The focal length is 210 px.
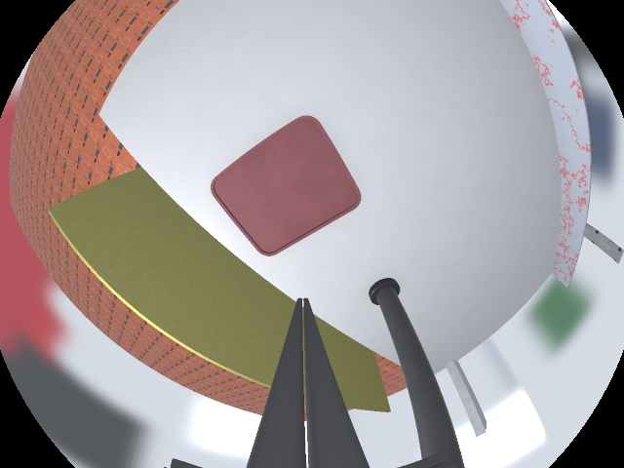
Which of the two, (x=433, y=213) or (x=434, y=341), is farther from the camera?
(x=434, y=341)

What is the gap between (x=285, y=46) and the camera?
273mm

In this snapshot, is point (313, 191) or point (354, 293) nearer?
point (313, 191)

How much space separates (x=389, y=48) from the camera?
276 millimetres

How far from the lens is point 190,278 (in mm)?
658

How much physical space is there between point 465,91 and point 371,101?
258mm

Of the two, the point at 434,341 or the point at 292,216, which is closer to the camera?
the point at 292,216

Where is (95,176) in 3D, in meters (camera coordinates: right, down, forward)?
(-1.898, -0.499, 1.042)

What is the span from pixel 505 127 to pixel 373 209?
1.570 feet

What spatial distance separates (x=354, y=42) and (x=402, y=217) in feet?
1.304

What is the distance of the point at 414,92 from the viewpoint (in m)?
0.320

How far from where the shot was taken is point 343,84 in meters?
0.316

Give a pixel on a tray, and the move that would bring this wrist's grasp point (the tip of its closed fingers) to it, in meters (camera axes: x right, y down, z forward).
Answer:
(287, 186), offset (-0.042, -0.146, 0.250)

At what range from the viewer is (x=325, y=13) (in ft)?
0.780

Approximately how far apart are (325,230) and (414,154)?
0.260 metres

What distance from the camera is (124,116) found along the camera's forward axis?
287mm

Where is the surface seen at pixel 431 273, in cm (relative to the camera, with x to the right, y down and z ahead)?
(35.4, 11.7, 53.6)

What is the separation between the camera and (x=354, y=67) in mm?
300
